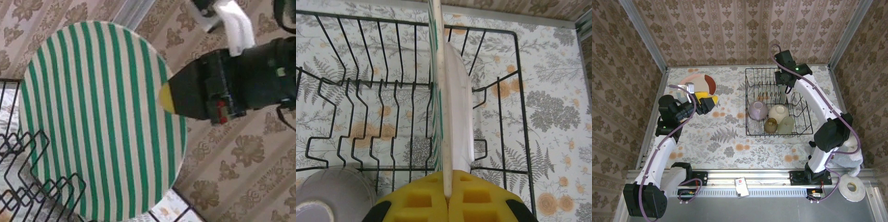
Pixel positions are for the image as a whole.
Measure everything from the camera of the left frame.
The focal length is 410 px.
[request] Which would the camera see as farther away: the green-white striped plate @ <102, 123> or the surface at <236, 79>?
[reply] The green-white striped plate @ <102, 123>, I'd say.
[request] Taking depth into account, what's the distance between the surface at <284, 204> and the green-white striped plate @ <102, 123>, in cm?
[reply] 48.4 centimeters
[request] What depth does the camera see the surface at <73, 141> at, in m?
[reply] Depth: 0.524 meters.
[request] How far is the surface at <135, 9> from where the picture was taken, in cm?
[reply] 94.0 centimeters from the camera.
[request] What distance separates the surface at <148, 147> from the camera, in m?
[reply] I'd say 0.472 meters.
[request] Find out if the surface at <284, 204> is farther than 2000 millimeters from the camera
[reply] No
